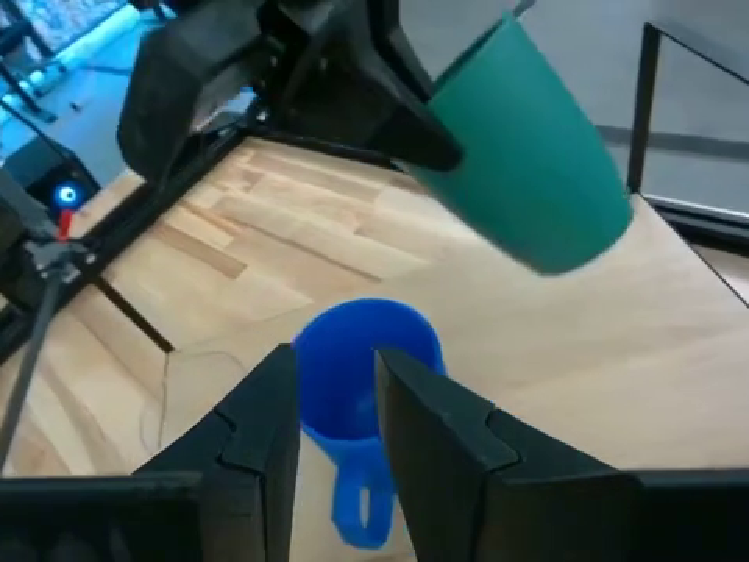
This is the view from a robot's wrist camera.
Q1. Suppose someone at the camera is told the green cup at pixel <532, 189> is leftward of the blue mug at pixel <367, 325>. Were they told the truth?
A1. no

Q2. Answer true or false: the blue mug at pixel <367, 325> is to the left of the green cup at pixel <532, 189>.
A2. true

